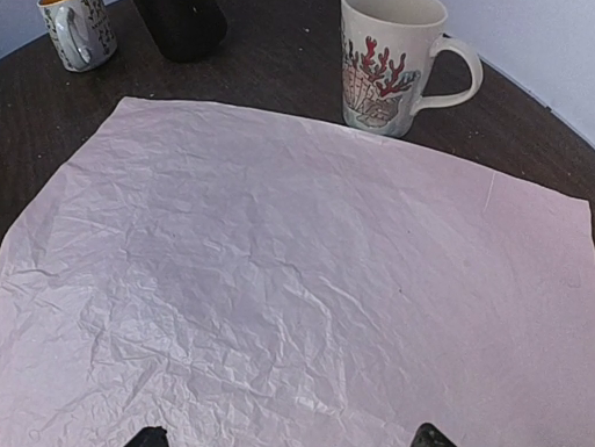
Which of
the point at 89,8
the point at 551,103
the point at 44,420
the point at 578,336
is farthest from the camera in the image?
the point at 551,103

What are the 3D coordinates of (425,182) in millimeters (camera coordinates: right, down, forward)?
(121, -39, 359)

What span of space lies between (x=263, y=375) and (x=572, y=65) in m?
0.508

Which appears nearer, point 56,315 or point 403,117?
point 56,315

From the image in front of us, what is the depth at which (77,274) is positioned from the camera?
29.6 centimetres

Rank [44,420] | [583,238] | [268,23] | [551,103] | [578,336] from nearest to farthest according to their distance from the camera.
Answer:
[44,420] < [578,336] < [583,238] < [551,103] < [268,23]

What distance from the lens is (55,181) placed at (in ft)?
1.147

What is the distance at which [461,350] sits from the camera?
0.270m

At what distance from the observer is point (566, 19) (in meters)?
0.369

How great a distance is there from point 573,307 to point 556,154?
194mm

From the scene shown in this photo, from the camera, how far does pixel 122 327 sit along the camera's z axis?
0.275m

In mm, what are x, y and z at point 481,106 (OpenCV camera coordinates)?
(224, -143, 430)

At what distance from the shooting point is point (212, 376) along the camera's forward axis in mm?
260

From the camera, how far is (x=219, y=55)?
48.2 cm

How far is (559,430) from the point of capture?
0.751 ft

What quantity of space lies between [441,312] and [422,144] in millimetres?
182

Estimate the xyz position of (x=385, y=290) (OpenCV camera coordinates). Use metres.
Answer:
(0.069, 0.052, 0.299)

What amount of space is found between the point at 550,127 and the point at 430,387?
362mm

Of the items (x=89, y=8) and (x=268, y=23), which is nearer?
(x=89, y=8)

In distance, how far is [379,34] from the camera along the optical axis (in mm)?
285

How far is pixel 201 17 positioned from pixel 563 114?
492 mm

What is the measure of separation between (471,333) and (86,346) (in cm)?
30.0
